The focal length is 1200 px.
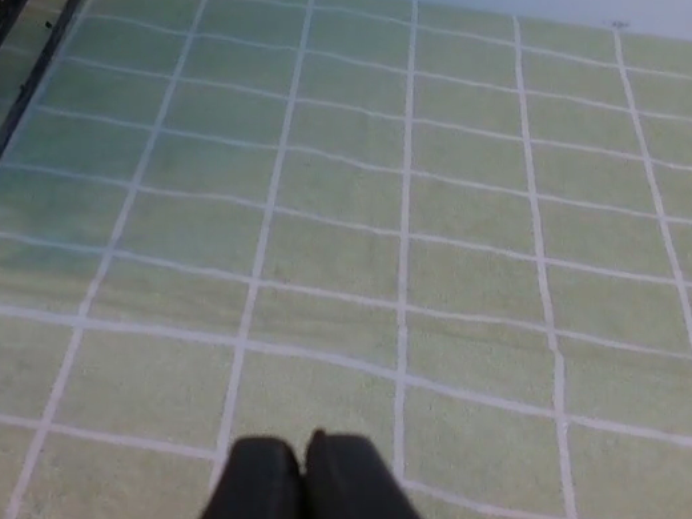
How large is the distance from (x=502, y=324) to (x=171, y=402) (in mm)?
118

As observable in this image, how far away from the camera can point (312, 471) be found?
0.349ft

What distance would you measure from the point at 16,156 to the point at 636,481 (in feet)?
0.79

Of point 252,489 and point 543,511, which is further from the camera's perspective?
point 543,511

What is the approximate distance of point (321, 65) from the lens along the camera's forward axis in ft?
1.72

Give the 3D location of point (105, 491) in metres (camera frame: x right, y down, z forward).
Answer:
(-0.064, 0.062, 0.319)

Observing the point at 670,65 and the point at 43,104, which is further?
the point at 670,65

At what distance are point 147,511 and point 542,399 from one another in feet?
0.43

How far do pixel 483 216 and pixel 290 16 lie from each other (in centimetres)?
16.1

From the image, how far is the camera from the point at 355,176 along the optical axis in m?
0.46

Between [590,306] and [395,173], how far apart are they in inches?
3.67

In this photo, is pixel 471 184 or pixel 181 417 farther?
pixel 471 184

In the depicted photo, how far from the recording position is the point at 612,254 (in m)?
0.45

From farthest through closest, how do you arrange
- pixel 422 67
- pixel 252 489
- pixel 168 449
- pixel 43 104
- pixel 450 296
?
pixel 422 67 → pixel 43 104 → pixel 450 296 → pixel 168 449 → pixel 252 489

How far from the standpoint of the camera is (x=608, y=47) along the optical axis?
58.4 centimetres

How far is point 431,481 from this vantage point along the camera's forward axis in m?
0.34

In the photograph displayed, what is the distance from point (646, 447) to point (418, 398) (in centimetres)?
6.8

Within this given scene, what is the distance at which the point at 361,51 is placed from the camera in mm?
543

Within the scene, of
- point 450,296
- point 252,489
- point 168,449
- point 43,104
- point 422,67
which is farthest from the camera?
point 422,67

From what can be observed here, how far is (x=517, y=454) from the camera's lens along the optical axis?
1.170 feet

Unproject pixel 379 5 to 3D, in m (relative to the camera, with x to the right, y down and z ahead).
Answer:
(0.016, -0.122, 0.580)

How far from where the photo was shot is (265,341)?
0.38 m

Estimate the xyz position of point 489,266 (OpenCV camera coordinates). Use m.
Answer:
(0.050, 0.002, 0.429)
